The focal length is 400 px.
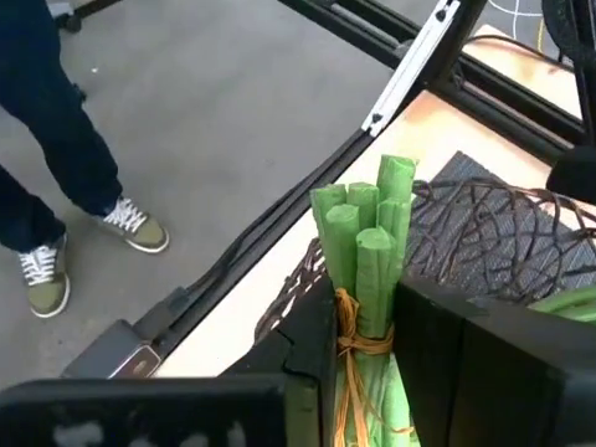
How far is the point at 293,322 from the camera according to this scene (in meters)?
0.077

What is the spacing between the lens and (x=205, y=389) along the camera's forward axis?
0.119 feet

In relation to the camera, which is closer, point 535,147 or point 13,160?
point 535,147

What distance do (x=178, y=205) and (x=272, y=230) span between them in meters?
1.010

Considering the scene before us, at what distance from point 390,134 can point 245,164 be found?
101.7cm

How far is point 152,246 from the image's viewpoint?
1197 mm

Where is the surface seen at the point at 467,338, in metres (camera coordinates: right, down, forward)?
(0.026, 0.018, 0.060)

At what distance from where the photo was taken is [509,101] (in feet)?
1.511

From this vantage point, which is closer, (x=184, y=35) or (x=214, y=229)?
(x=214, y=229)

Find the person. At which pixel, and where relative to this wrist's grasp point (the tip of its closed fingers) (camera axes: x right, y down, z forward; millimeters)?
(58, 114), offset (-532, -253, 786)

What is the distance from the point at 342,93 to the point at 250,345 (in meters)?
1.460

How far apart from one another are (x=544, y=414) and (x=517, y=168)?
1.501ft

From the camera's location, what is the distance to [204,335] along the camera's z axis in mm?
314

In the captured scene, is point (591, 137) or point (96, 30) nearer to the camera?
point (591, 137)

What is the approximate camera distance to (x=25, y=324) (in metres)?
1.123

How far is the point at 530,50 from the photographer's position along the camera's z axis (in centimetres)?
53.0

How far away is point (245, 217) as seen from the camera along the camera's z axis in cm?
129.9

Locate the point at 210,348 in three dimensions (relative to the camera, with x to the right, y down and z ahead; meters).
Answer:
(-0.066, 0.095, 0.310)
